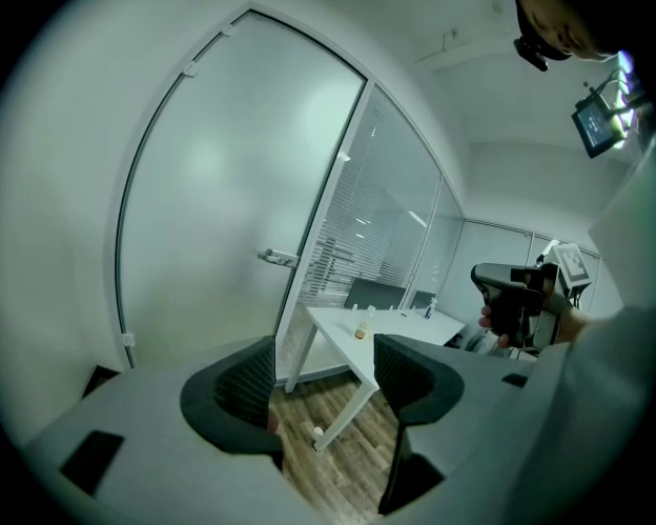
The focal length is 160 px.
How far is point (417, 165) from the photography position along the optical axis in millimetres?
1154

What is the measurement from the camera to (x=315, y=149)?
721 mm

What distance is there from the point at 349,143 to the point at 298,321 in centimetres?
110.5

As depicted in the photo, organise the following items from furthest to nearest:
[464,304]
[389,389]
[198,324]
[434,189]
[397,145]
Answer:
[464,304], [434,189], [397,145], [198,324], [389,389]

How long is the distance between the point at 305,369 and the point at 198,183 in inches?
54.43

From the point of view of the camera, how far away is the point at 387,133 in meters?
0.907

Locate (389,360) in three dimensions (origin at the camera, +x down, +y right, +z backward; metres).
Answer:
(0.053, 0.033, -0.075)

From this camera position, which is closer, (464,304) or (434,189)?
(434,189)

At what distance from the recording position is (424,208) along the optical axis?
134.2 cm

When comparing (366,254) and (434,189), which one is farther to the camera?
(434,189)

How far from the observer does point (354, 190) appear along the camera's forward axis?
91.1 cm

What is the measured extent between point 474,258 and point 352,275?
6.880ft

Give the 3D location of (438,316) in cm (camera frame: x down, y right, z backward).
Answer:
(68.4, 140.4, -172.9)

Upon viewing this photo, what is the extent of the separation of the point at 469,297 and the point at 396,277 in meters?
1.439

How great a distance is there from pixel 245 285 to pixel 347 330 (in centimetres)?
58.3

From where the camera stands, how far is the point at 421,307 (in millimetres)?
1794

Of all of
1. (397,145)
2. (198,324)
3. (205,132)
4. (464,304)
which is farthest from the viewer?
(464,304)

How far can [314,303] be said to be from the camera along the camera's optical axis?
97.2cm

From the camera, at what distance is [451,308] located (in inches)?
75.17

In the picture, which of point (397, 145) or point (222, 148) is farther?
point (397, 145)

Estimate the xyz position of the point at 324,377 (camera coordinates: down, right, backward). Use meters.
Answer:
(1.024, -0.032, -1.243)

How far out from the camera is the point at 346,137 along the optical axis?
0.758 meters

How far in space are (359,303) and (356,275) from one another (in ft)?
0.727
